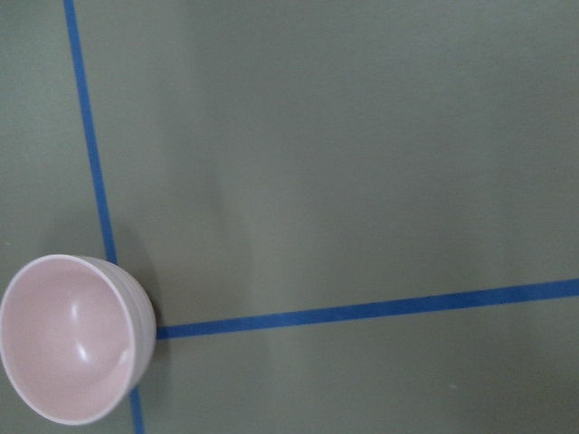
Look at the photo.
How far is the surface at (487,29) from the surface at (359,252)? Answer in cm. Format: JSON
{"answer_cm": 15.7}
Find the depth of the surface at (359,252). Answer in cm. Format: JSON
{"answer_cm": 27.9}
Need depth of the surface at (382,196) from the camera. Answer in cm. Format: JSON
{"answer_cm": 27.3}
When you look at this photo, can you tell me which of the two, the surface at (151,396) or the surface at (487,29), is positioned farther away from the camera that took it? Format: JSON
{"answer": "surface at (151,396)"}
